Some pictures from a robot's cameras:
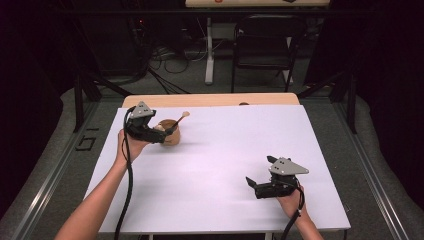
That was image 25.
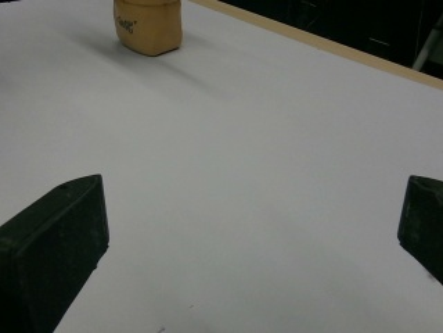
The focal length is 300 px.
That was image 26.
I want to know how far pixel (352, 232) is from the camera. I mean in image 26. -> 7.5 in
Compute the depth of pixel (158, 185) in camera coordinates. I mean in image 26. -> 8.4 in
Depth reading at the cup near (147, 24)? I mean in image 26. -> 13.1 in
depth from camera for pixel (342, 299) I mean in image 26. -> 6.3 in
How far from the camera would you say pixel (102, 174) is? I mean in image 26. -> 8.6 in
